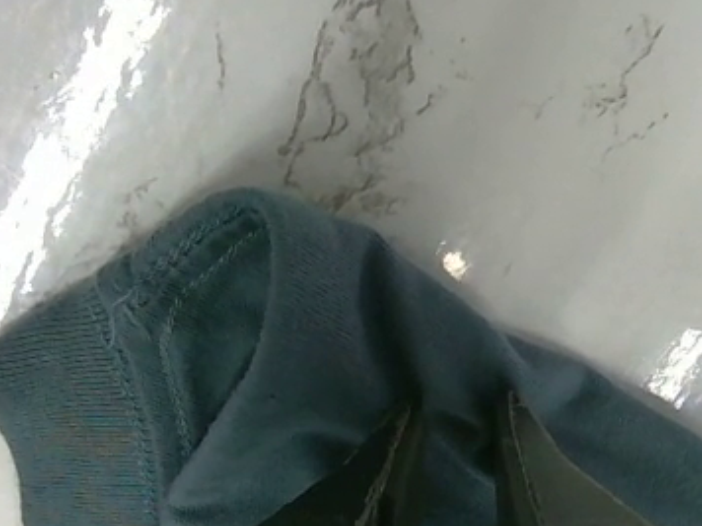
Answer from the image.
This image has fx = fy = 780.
Q: Compute the depth of point 413,123 in camera coordinates.
A: 134 millimetres
Q: between point 665,416 and point 549,471 which is further from camera
A: Point 665,416
Q: Distance of point 689,148 from the lens?
A: 139 millimetres
Q: Estimate the camera's range to point 499,95.
A: 133 millimetres
Q: How far from the camera would you say point 559,391 is?
A: 146 millimetres
